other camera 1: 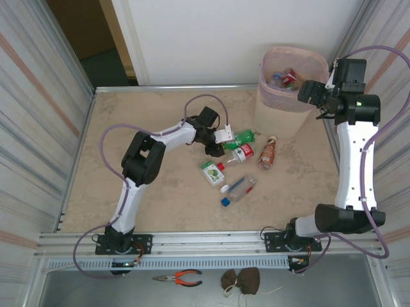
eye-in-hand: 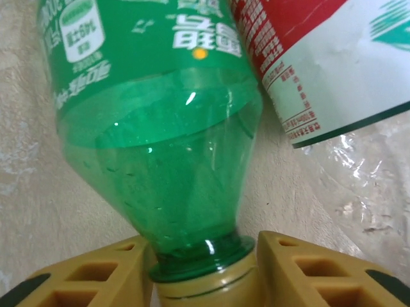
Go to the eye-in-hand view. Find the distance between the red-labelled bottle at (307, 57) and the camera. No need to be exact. 6 cm
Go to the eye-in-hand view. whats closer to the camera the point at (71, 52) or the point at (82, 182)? The point at (71, 52)
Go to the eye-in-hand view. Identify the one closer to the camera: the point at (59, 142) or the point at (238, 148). The point at (238, 148)
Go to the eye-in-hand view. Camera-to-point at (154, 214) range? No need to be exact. 7 cm
